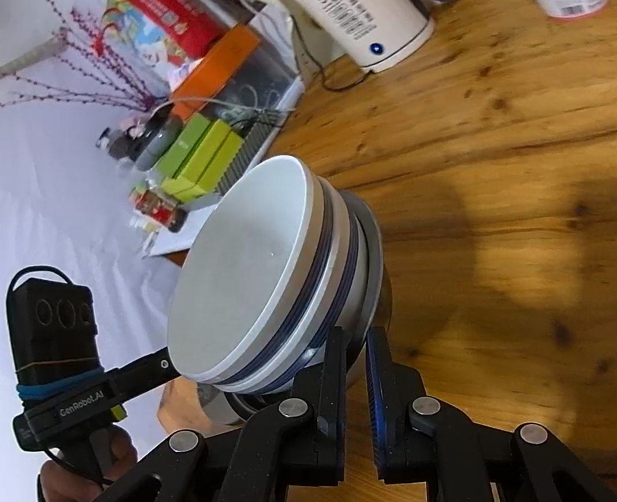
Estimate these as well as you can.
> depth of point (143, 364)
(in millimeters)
About 175 millimetres from the camera.
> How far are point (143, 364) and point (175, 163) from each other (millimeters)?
594 millimetres or so.
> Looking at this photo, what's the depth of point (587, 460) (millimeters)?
Roughly 98 millimetres from the viewpoint.
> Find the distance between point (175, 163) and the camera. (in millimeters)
About 682 millimetres.
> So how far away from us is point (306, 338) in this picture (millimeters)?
121 millimetres.
